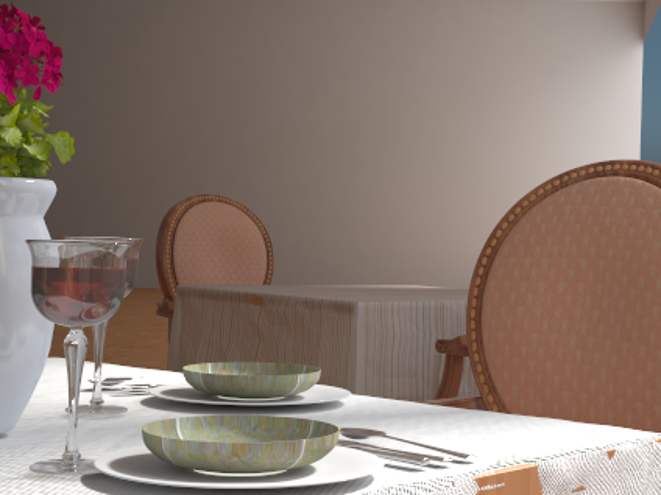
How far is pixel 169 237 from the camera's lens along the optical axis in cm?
414

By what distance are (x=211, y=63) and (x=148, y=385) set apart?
699 inches

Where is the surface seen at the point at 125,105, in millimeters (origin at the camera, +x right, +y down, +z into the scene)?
(-2732, -1926, 18989)

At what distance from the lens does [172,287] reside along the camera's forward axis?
4133 millimetres

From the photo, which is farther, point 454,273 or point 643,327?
point 454,273

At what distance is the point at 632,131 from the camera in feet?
58.7

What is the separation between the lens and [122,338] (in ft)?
34.1

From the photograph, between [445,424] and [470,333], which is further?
[470,333]

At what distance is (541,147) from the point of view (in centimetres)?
1807

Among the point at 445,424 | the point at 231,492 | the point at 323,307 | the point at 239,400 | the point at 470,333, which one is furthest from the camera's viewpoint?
the point at 323,307

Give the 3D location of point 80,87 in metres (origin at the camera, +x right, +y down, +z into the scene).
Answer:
(-3.34, -2.16, 19.09)

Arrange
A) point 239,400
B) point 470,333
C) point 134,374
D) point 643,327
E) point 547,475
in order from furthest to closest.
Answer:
point 470,333 > point 643,327 > point 134,374 > point 239,400 > point 547,475

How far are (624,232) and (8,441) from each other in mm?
914

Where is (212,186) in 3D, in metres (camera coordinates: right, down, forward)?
(-1.56, -0.83, 18.79)

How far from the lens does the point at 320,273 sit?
60.9 feet

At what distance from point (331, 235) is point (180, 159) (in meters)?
2.29

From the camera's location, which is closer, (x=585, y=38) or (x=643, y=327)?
(x=643, y=327)

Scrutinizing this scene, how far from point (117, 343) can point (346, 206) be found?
8.80 m

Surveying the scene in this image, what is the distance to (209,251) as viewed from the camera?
13.8 feet

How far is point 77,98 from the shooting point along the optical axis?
1908cm

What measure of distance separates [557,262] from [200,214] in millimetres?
2583

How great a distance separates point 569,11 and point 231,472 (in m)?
17.8

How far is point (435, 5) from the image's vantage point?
18290 mm
